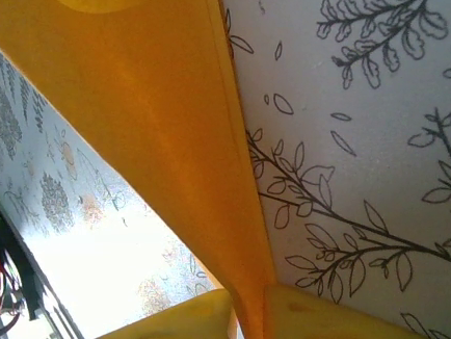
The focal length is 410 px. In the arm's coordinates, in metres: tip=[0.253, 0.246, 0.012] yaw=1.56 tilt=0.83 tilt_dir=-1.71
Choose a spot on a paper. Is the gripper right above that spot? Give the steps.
Paper: at (151, 78)
Spot straight below the gripper: (252, 306)
Offset right in the picture ≈ -0.024 m
Offset up in the picture ≈ 0.051 m
Picture right, in the arm's axes = (cos(yaw), sin(yaw)) = (cos(1.56), sin(1.56)) = (0.011, 1.000)
Picture up, in the arm's axes = (-sin(yaw), cos(yaw)) = (-1.000, 0.011)
Move = offset right × picture right + offset up × picture up = -0.024 × (0.011, 1.000) + 0.051 × (-1.000, 0.011) = (-0.051, -0.023) m
New position = tip + move = (0.253, 0.246) + (-0.051, -0.023) = (0.202, 0.223) m
Length of the move = √((-0.051)² + (-0.023)²) = 0.056 m
Lined up (within 0.02 m)? 0.056 ≥ 0.02, so no
